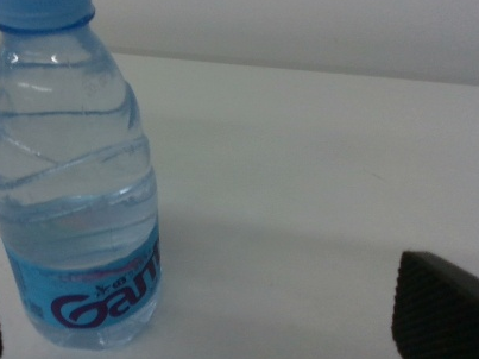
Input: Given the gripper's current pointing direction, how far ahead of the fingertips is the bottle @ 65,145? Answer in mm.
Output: 72
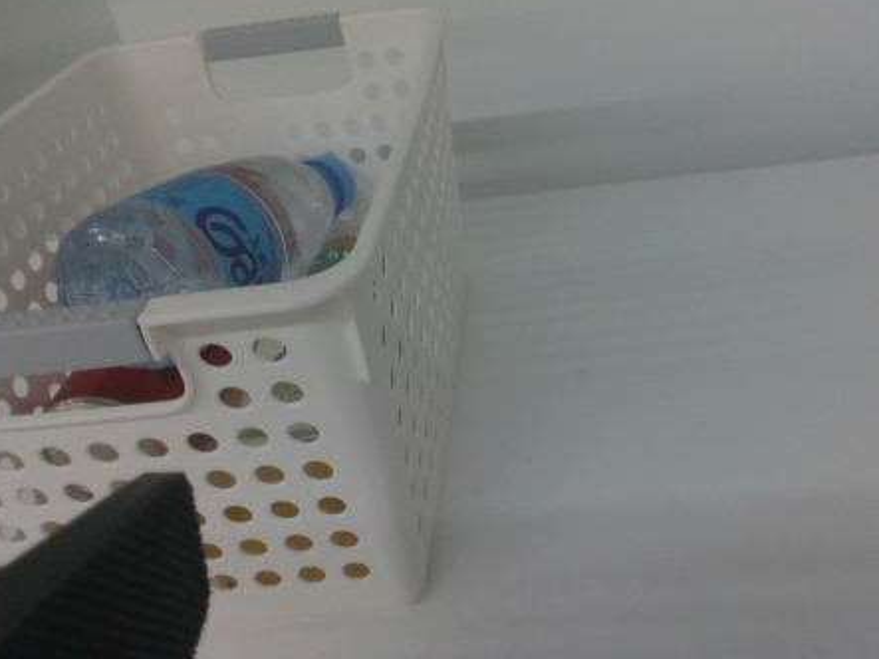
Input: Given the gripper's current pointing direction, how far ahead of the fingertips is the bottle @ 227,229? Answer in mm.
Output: 239
